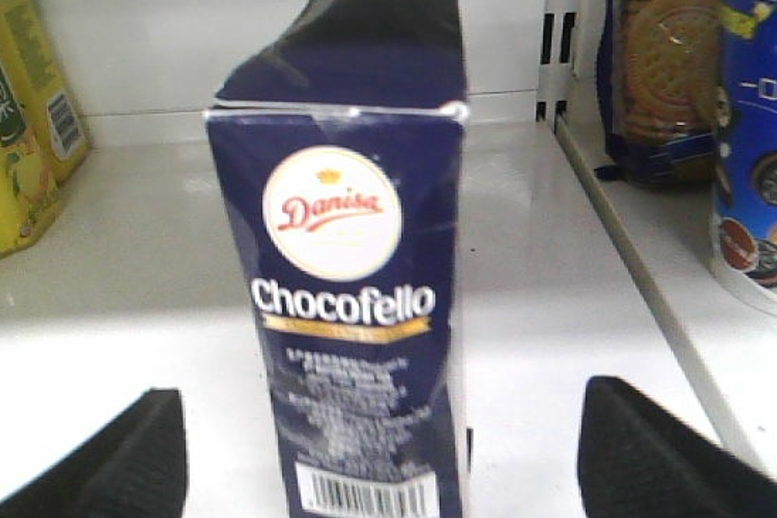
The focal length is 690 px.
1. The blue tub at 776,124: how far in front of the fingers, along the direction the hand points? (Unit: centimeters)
11.0cm
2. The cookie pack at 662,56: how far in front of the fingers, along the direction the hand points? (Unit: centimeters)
21.4cm
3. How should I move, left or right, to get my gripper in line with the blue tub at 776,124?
Right
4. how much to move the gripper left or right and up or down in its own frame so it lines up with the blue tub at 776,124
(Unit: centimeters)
12.0cm to the right, 3.3cm up
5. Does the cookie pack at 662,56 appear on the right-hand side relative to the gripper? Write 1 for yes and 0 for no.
1
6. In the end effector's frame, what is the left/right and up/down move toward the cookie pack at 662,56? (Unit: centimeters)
12.4cm to the right, 4.5cm up
